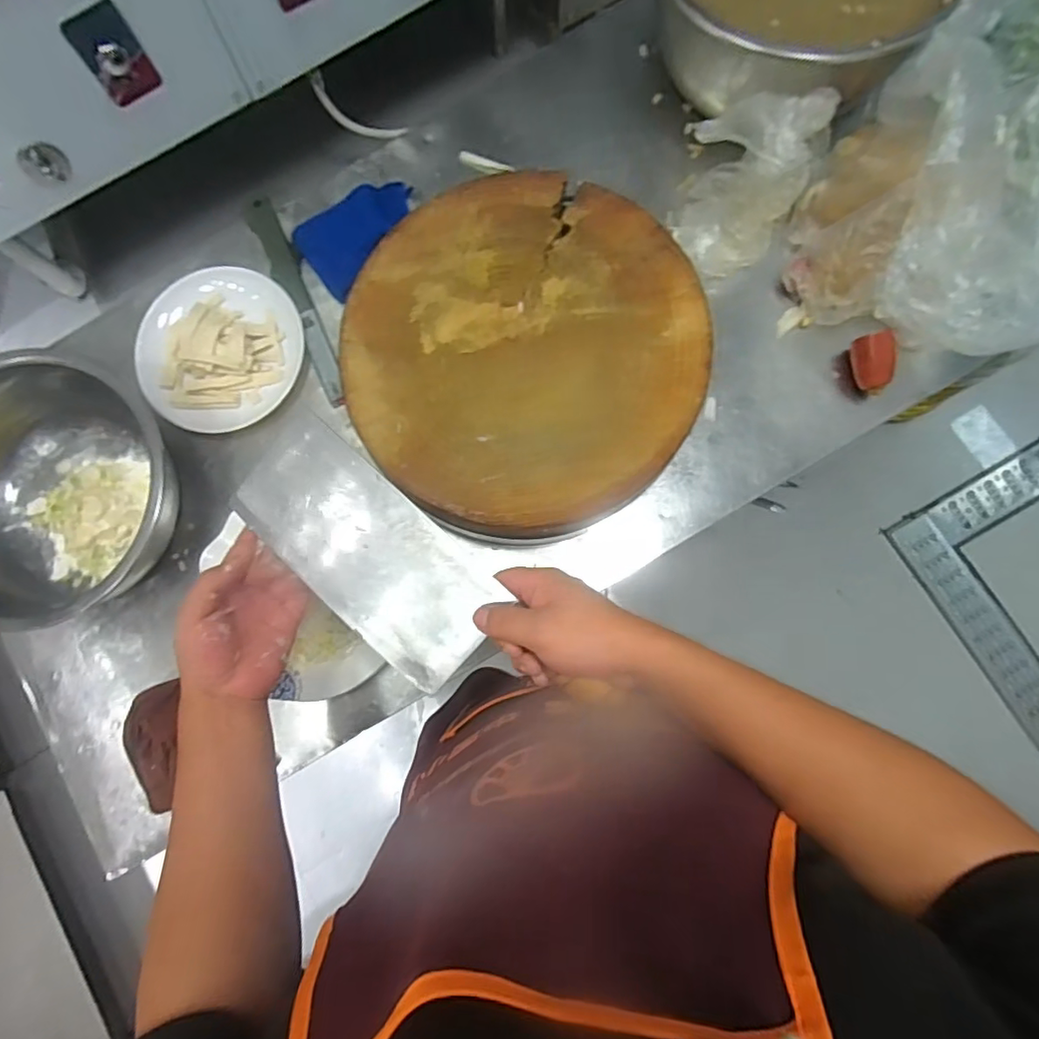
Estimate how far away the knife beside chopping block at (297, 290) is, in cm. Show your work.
Endpoints: (252, 201), (343, 403)
Physical size ≈ 25.8 cm
Size in pixels = √((343 - 252)² + (403 - 201)²) = 222 px
Focal length ≈ 580 px
Distance from the camera = focal length · physical size / size in pixels = 580 · 25.8 / 222 = 67.4 cm
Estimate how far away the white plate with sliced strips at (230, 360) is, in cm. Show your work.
Endpoints: (134, 350), (305, 350)
Physical size ≈ 19.3 cm
Size in pixels = 305 - 134 = 171 px
Distance from the camera = focal length · physical size / size in pixels = 580 · 19.3 / 171 = 65.5 cm
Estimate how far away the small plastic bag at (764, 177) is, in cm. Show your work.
Endpoints: (808, 94), (709, 288)
Physical size ≈ 22.4 cm
Size in pixels = √((808 - 709)² + (288 - 94)²) = 218 px
Distance from the camera = focal length · physical size / size in pixels = 580 · 22.4 / 218 = 59.6 cm
